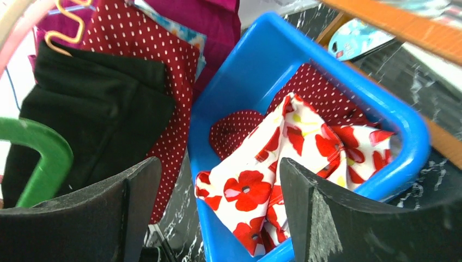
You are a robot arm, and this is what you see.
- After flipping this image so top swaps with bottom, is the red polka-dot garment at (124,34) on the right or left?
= left
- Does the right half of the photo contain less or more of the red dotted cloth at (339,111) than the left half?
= more
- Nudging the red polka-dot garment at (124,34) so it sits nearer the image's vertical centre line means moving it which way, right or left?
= right
